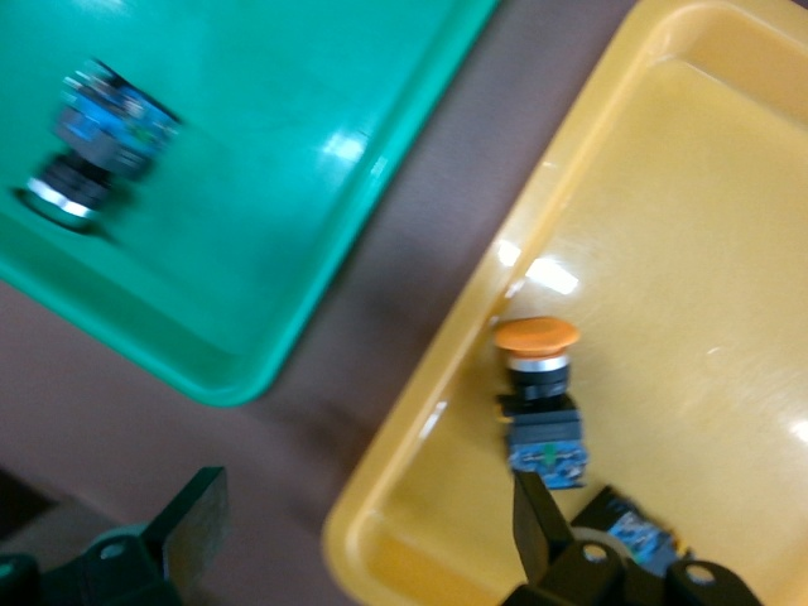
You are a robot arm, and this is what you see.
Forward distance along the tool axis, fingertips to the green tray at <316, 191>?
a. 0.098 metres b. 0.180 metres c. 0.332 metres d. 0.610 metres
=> a.
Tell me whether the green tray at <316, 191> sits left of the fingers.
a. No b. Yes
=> b.
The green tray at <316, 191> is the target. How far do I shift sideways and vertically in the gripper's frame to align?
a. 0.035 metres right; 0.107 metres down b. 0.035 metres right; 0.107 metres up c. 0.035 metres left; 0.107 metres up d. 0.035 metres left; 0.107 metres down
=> c.
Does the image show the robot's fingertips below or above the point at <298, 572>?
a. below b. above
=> b.
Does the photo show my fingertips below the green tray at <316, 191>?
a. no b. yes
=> b.
